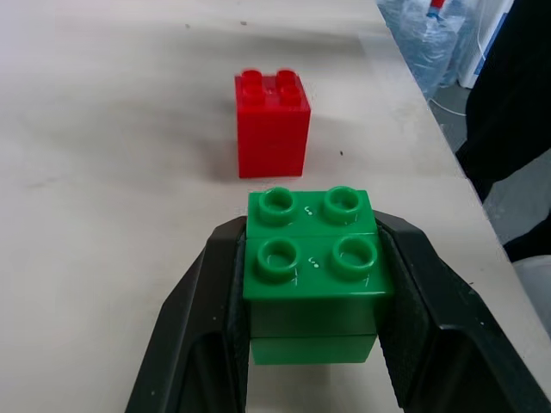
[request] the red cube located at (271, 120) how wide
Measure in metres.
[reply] My estimate is 0.030 metres.
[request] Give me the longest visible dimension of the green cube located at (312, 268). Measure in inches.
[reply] Maybe 1.9 inches.
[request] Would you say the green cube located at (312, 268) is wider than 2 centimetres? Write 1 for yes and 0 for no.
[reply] 1
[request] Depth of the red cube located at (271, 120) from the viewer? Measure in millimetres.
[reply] The camera is 140 millimetres from the red cube located at (271, 120).
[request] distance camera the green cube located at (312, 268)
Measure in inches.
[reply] 3.0 inches, roughly.
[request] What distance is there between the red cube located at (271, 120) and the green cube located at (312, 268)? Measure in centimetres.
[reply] 8.1 centimetres or so.
